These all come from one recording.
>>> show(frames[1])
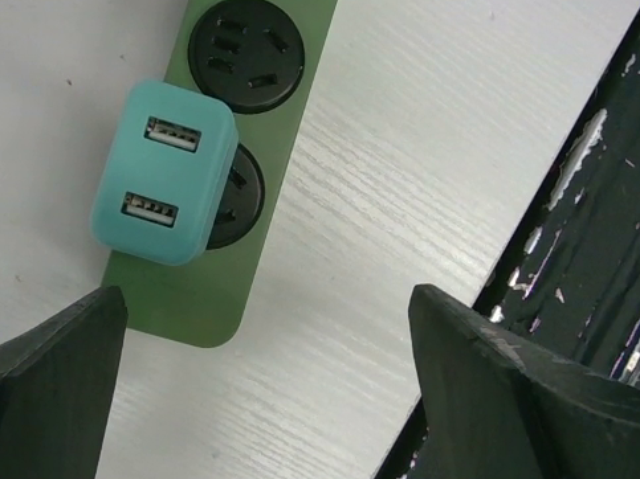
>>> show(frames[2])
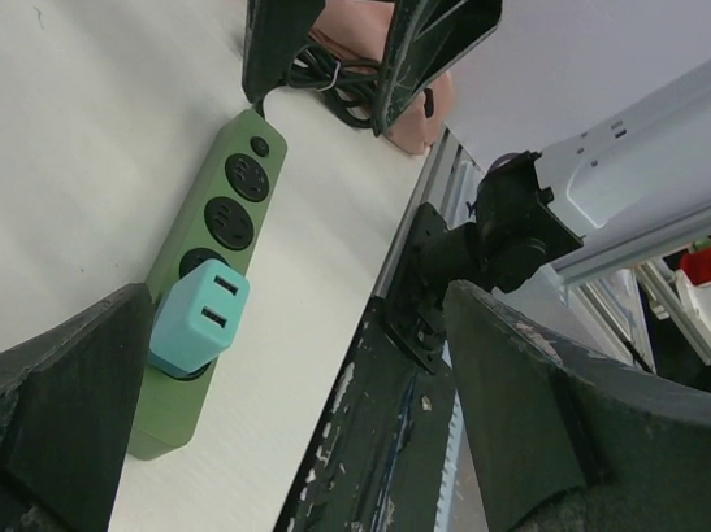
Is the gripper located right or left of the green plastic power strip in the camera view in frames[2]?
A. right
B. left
A.

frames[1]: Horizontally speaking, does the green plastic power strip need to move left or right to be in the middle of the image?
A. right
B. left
A.

